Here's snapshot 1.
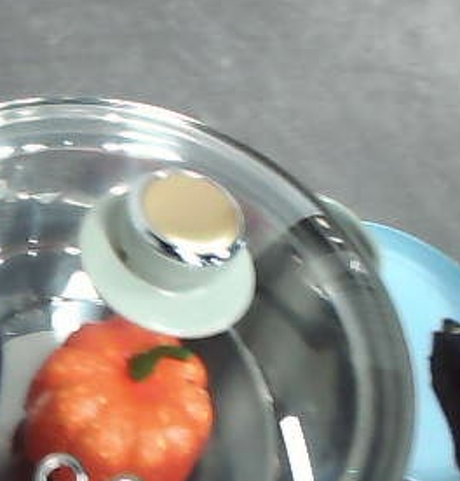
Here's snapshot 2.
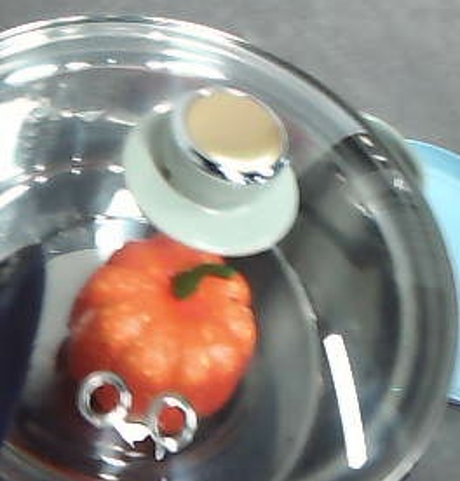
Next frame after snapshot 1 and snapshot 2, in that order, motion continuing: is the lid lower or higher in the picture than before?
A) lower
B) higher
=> B
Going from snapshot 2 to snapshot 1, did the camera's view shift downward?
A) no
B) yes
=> A
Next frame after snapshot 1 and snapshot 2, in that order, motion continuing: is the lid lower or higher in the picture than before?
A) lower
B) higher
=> B
